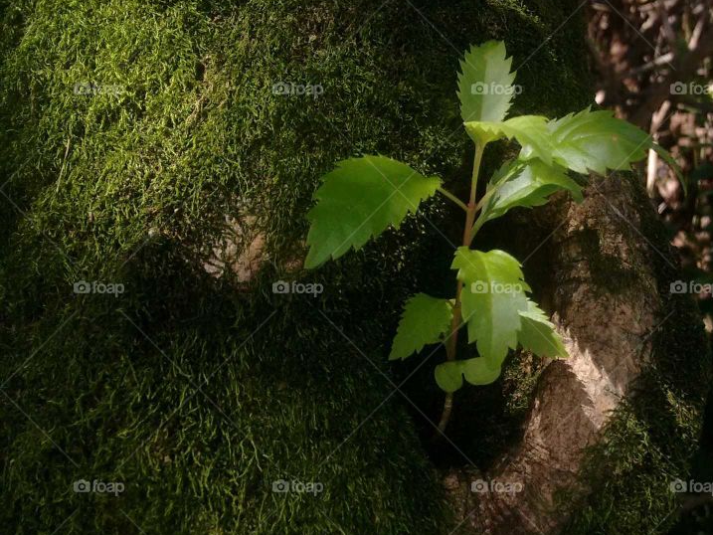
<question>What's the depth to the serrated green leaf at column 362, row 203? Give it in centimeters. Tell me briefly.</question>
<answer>52.3cm or so.</answer>
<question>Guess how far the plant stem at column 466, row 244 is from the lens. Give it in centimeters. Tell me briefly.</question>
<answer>56.1cm.</answer>
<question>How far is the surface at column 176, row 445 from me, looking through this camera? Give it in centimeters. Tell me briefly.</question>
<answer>Depth: 53.8cm.</answer>
